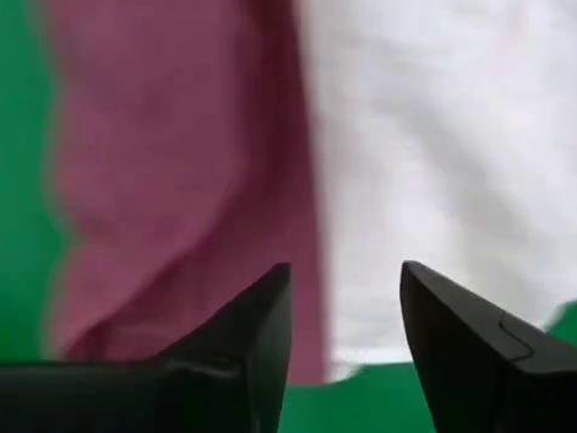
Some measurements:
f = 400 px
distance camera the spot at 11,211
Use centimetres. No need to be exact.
20 cm
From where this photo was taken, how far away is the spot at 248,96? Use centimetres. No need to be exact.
19 cm
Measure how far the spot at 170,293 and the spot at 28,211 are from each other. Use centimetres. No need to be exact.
8 cm
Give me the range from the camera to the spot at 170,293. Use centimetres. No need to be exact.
20 cm
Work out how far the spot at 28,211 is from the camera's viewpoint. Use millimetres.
200 mm
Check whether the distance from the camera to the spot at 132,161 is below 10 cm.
no
